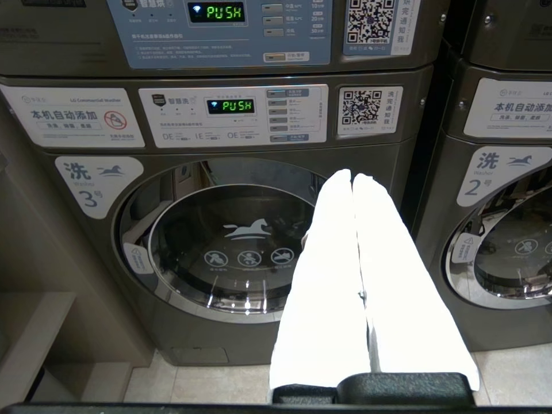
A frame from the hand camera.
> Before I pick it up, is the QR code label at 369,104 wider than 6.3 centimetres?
yes
